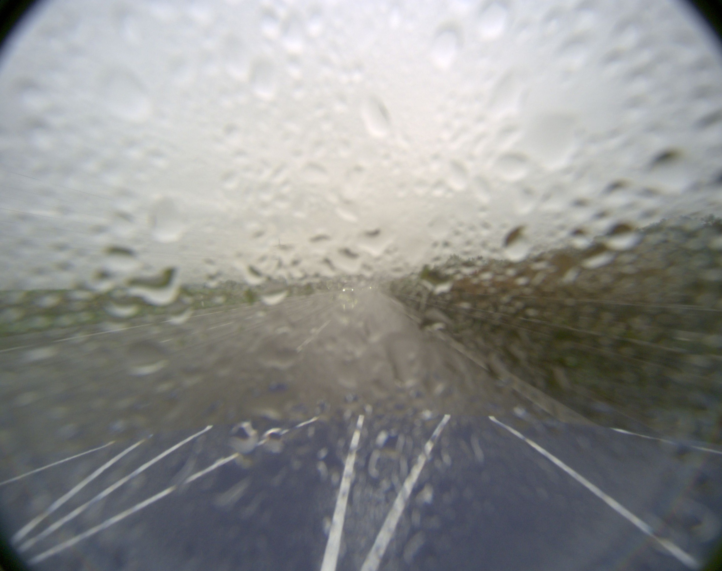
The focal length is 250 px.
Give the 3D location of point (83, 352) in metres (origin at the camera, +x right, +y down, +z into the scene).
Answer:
(-7.66, 1.77, 6.97)

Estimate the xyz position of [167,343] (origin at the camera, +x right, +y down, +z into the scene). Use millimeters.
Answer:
(-5996, 1699, 7809)

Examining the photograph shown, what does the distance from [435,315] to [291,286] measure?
164ft

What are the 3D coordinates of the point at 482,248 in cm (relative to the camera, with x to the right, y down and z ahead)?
(1665, -547, 3516)

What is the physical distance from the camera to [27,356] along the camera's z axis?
6.77 meters

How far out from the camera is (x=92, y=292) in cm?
1802

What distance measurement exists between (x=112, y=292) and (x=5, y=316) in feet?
24.1

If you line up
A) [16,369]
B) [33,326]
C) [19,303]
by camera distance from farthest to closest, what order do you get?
[19,303] > [33,326] > [16,369]

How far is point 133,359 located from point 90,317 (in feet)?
43.4

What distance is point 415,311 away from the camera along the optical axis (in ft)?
45.6

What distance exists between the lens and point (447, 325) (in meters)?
10.9

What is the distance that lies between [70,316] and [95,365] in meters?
13.3

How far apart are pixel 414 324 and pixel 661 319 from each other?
23.9 feet

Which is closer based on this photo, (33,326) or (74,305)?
(33,326)

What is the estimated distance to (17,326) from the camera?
11443 mm

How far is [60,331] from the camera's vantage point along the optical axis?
11410 mm

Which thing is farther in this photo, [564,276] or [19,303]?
[19,303]

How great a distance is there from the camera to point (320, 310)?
17.0 metres

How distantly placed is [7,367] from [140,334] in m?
3.78

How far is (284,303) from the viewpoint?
25.8 meters

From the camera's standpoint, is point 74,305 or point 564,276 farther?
point 74,305

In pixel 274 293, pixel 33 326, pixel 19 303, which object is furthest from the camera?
pixel 274 293

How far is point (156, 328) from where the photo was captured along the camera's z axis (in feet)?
36.8
